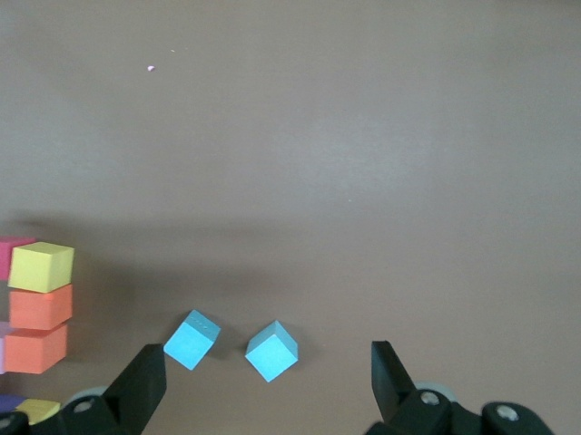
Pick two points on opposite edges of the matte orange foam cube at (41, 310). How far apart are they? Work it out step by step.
Actual span ≈ 5.9 cm
Edges: (41, 293), (41, 329)
Apparent span = 329 − 293 = 36 px
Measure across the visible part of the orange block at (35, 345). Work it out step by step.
Actual span ≈ 6.7 cm
Edges: (35, 330), (35, 373)
Apparent span = 373 − 330 = 43 px
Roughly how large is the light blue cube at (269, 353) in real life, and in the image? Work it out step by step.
Actual span ≈ 7.8 cm
Edges: (254, 367), (290, 336)
Apparent span = √((290 − 254)² + (367 − 336)²) = 48 px
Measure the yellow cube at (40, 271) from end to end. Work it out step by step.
Actual span ≈ 8.1 cm
Edges: (38, 291), (45, 242)
Apparent span = √((45 − 38)² + (291 − 242)²) = 49 px
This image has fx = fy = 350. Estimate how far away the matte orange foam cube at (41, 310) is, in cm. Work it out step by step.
Distance from the camera = focal length × actual span ÷ apparent span = 350 × 5.9 ÷ 36 = 57.4 cm
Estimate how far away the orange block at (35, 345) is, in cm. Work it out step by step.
Distance from the camera = focal length × actual span ÷ apparent span = 350 × 6.7 ÷ 43 = 54.5 cm
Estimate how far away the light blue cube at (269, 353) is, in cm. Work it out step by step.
Distance from the camera = focal length × actual span ÷ apparent span = 350 × 7.8 ÷ 48 = 56.9 cm
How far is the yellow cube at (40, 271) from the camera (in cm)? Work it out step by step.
Distance from the camera = focal length × actual span ÷ apparent span = 350 × 8.1 ÷ 49 = 57.9 cm
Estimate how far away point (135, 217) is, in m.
0.595
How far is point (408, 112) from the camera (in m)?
0.580
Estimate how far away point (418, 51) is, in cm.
57.1
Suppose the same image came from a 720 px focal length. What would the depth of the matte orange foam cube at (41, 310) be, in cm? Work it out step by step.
Distance from the camera = focal length × actual span ÷ apparent span = 720 × 5.9 ÷ 36 = 118.0 cm
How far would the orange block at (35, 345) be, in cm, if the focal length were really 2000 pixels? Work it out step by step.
Distance from the camera = focal length × actual span ÷ apparent span = 2000 × 6.7 ÷ 43 = 311.6 cm
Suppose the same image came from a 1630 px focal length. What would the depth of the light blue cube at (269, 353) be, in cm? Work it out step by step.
Distance from the camera = focal length × actual span ÷ apparent span = 1630 × 7.8 ÷ 48 = 264.9 cm
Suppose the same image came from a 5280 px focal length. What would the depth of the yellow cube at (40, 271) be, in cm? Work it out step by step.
Distance from the camera = focal length × actual span ÷ apparent span = 5280 × 8.1 ÷ 49 = 872.8 cm
